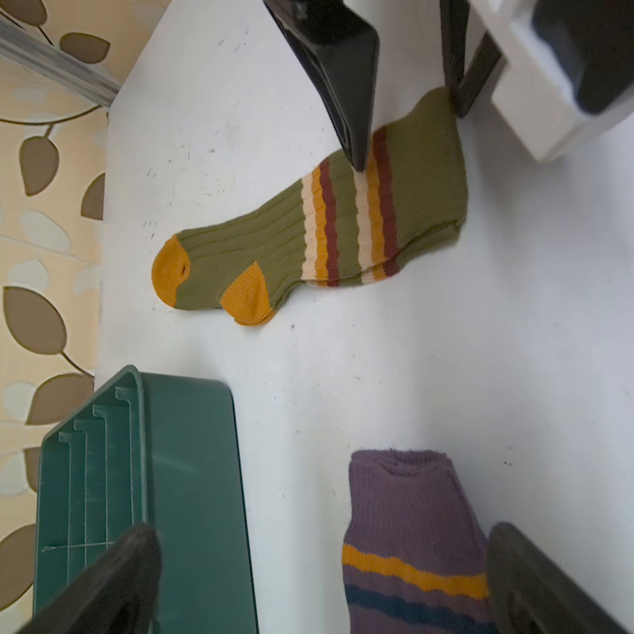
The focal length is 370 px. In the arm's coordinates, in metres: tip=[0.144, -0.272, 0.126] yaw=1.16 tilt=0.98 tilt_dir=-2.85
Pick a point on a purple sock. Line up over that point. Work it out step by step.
Purple sock: pixel (409, 520)
Where the gripper would land: (491, 487)
Offset right in the image ≈ -0.037 m
Offset up in the image ≈ -0.016 m
Image right, in the arm's axes = (cos(yaw), sin(yaw)) = (cos(1.16), sin(1.16)) = (0.399, 0.917)
Image up, in the arm's axes = (-sin(yaw), cos(yaw)) = (-0.917, 0.399)
Move = offset right · image right + offset up · image up = -0.037 · (0.399, 0.917) + (-0.016) · (-0.917, 0.399) = (0.000, -0.040) m
Target = tip + move = (0.144, -0.272) + (0.000, -0.040) = (0.144, -0.312) m
Distance to move = √(0.000² + (-0.040)²) = 0.040 m
Lined up already (within 0.02 m)? 0.040 ≥ 0.02, so no
